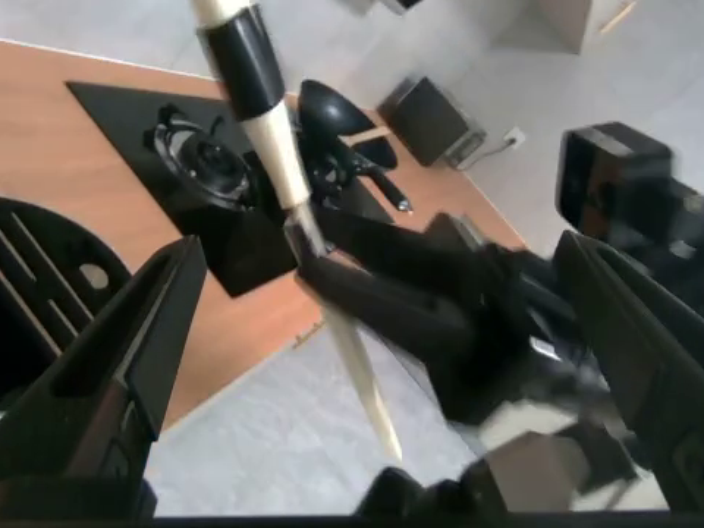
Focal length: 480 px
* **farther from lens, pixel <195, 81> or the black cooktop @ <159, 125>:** pixel <195, 81>
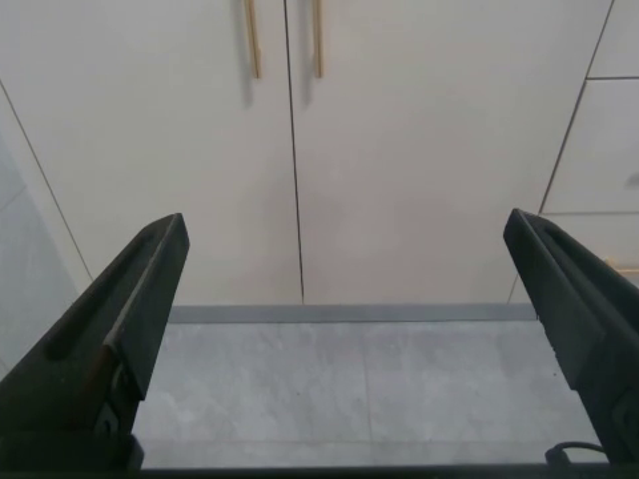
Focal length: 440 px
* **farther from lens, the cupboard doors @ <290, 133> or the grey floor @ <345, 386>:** grey floor
